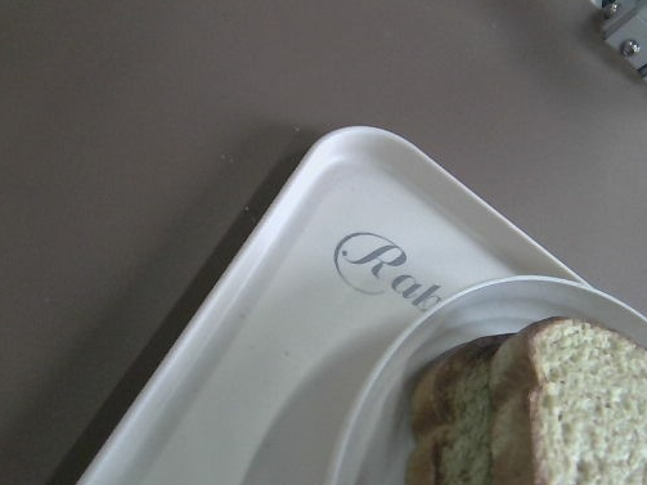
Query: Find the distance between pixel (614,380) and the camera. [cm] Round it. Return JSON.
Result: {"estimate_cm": 20}
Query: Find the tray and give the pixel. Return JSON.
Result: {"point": [275, 382]}
